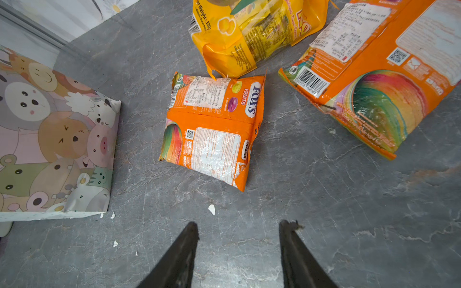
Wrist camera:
Operator: Tell me: which way should the gripper move sideways to line up with the orange packet located at 216,110, left or right?
Robot: Left
Operator: Straight-line from the fingertips, is the yellow packet located at 239,31 at most 80 mm away? (Y/N)
Robot: N
Operator: Down or up in the image: which way moves the gripper away from the orange packet located at 216,110?
Robot: Down
Operator: Does a 290 mm forward stroke of the gripper leave the fingertips short of the orange packet located at 216,110? (Y/N)
Robot: N
